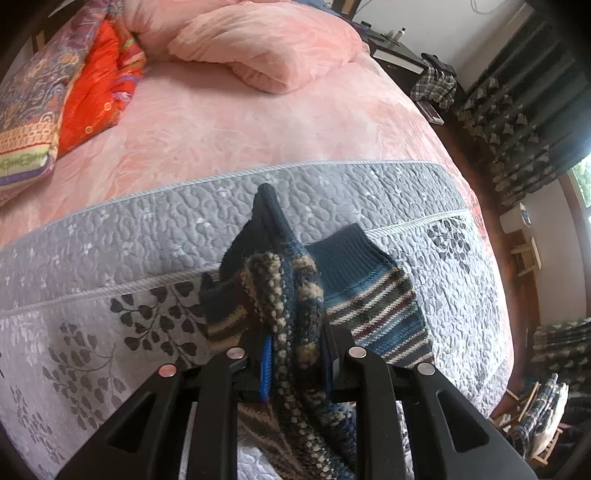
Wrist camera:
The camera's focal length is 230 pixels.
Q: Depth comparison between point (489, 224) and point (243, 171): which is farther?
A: point (489, 224)
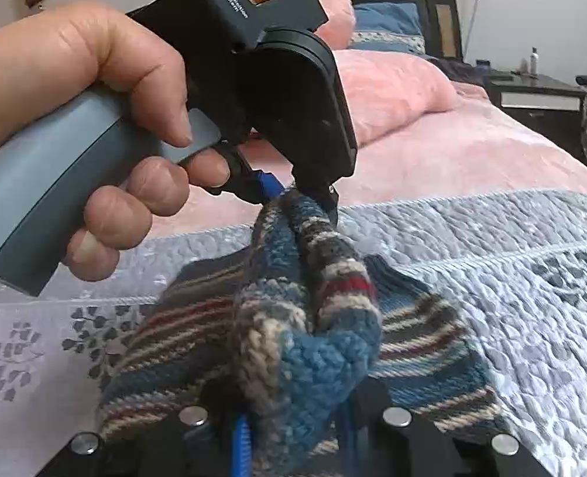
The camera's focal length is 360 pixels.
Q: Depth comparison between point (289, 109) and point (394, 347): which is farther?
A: point (394, 347)
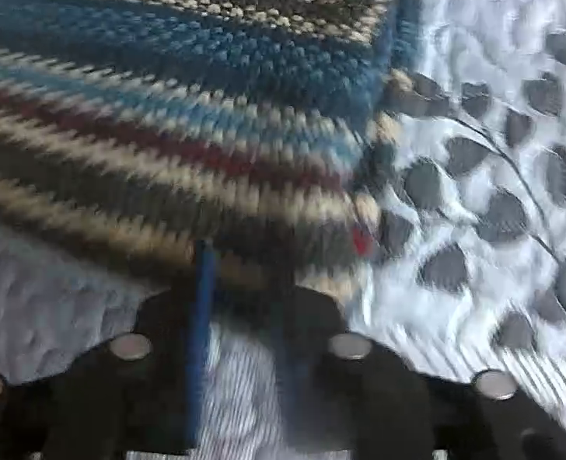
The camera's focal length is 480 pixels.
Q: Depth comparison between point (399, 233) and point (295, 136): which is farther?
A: point (399, 233)
